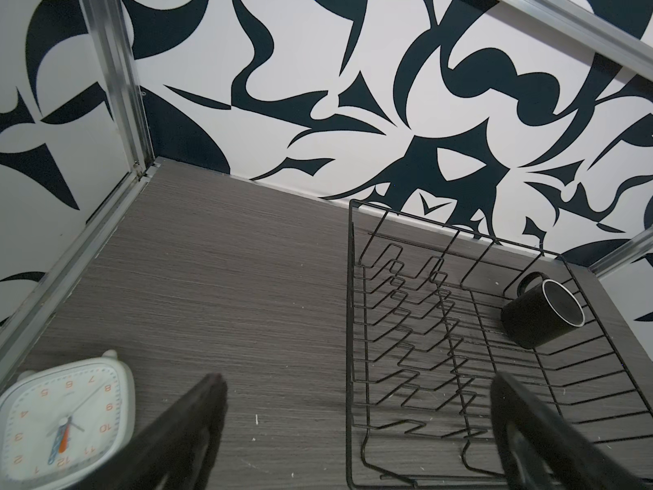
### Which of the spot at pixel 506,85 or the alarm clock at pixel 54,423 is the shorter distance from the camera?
The alarm clock at pixel 54,423 sits closer.

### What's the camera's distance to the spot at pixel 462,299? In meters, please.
About 0.524 meters from the camera.

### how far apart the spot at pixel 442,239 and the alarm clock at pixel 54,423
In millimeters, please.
I get 643 millimeters.

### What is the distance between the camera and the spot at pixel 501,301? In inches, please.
It's 21.7 inches away.

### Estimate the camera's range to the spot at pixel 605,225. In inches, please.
Somewhere near 25.1 inches.

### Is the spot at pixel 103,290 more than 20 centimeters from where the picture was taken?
Yes

